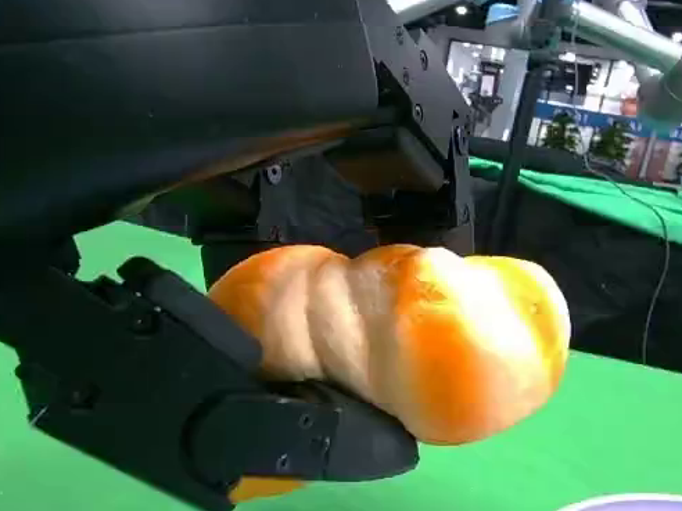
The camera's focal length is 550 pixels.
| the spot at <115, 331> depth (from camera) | 8 cm. |
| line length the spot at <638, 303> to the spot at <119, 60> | 77 cm. |
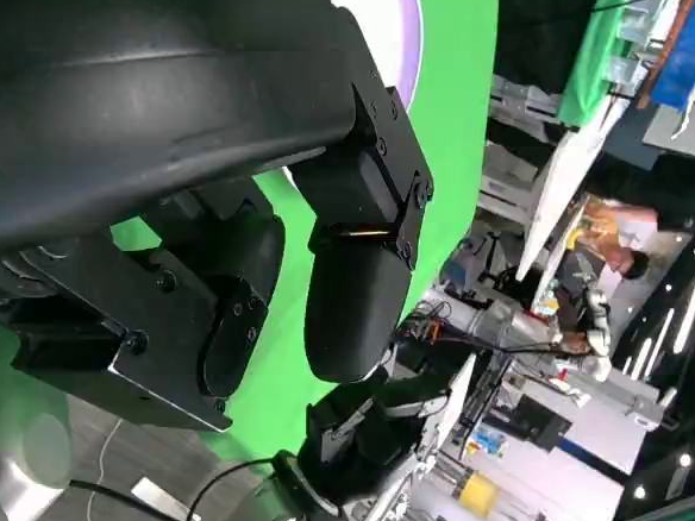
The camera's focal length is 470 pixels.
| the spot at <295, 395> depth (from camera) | 58 cm. |
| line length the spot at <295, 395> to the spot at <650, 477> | 362 cm. |
